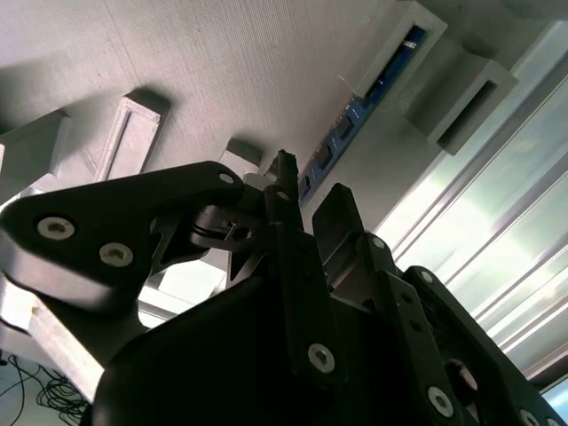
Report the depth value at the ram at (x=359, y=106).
141 mm
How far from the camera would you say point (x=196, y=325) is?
68 mm
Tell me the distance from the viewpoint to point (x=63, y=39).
143 mm
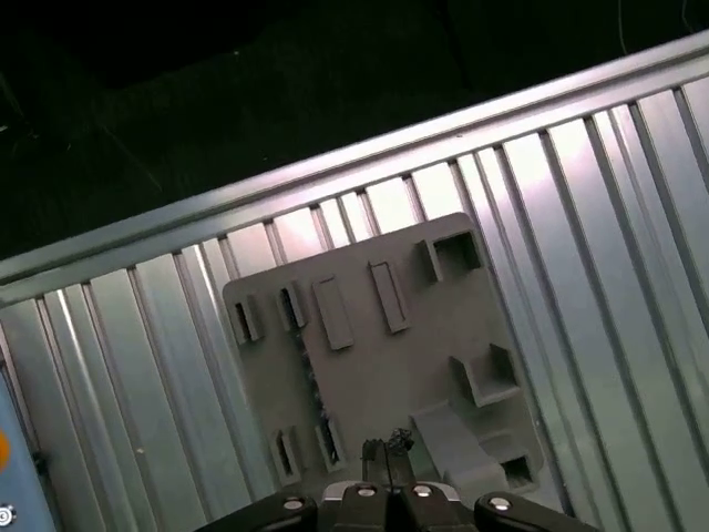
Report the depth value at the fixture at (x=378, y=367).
349 mm
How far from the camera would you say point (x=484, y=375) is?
345 mm
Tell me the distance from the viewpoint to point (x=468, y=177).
359 mm
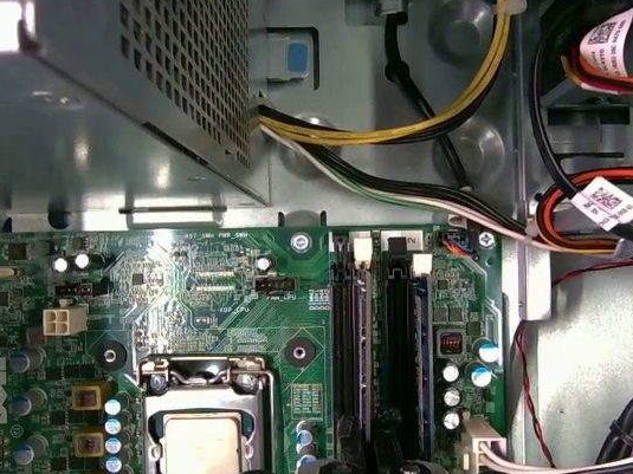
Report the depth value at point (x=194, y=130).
97 mm
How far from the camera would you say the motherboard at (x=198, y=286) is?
186 mm
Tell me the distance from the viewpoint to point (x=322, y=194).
195 mm
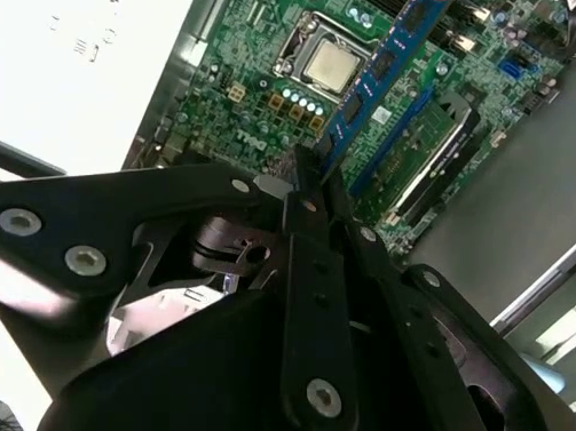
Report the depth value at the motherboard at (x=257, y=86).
348 mm
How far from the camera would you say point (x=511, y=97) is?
356 mm
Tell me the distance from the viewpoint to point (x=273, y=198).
128 mm
